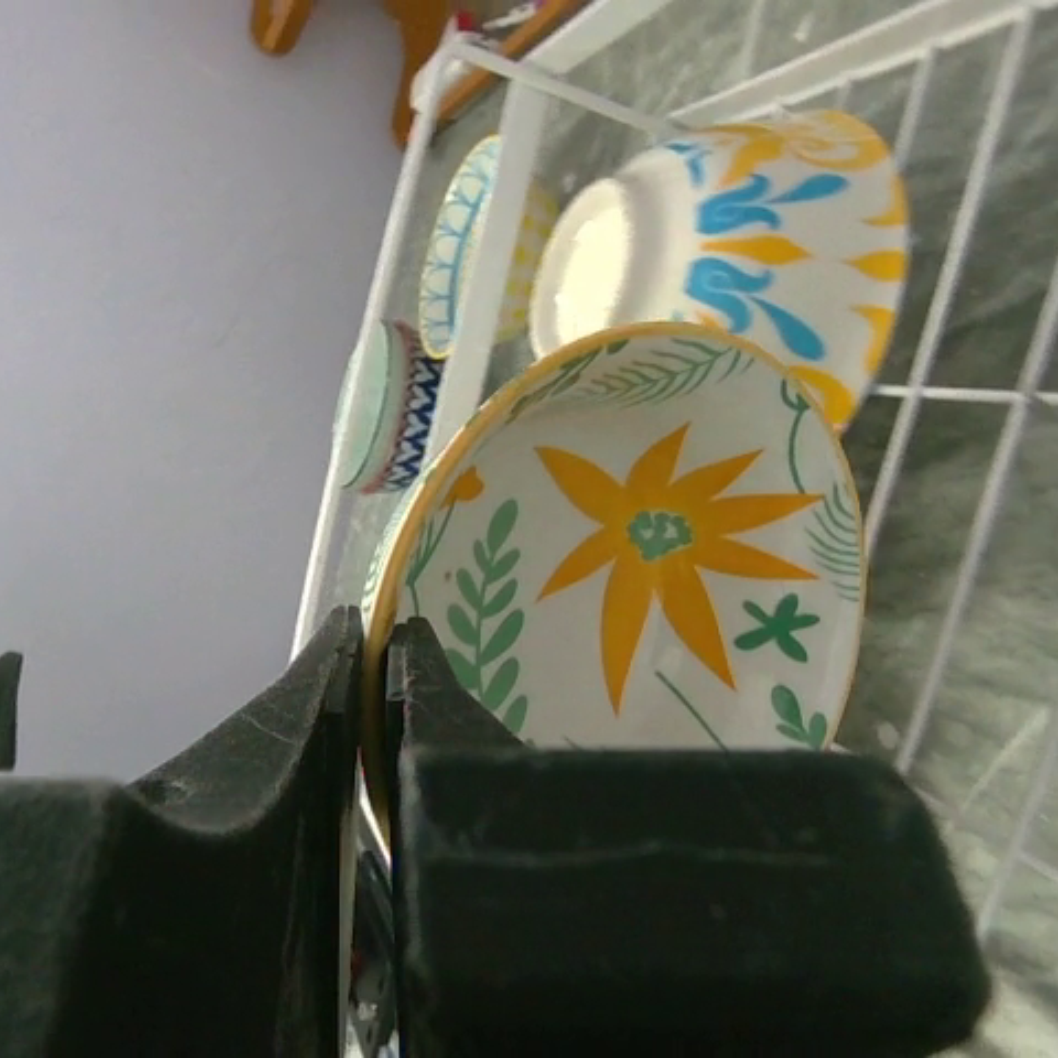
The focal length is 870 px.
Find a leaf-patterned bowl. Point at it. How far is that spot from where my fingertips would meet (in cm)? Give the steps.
Where the fingertips would meet: at (399, 621), depth: about 14.9 cm
Leaf-patterned bowl: at (761, 232), depth: about 20.3 cm
Ahead = object depth - fingertip depth = 20.3 - 14.9 = 5.4 cm
Right of the fingertips: about 8.4 cm
Down from the fingertips: about -8.5 cm
Straight-line distance = sqrt(ahead^2 + right^2 + down^2) = sqrt(5.4^2 + 8.4^2 + (-8.5)^2) = 13.1 cm
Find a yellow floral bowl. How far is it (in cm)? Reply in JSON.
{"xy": [629, 556], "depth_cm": 19.9}
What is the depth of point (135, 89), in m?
0.74
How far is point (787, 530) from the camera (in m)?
0.19
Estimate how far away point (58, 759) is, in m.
0.82
